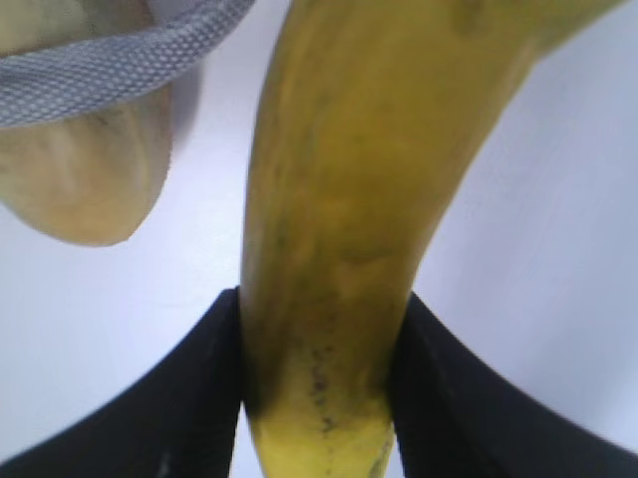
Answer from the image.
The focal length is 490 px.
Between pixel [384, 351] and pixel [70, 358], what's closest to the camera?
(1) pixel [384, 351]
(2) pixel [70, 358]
(1) pixel [384, 351]
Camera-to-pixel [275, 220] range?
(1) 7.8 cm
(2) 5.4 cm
(1) 7.8 cm
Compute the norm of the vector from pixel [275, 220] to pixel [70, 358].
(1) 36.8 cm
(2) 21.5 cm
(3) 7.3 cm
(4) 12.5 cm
(2) 21.5 cm
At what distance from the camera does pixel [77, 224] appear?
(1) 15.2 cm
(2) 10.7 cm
(1) 15.2 cm
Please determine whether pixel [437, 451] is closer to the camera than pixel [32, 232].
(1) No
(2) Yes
(2) Yes
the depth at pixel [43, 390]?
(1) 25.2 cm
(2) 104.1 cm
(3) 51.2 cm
(1) 25.2 cm
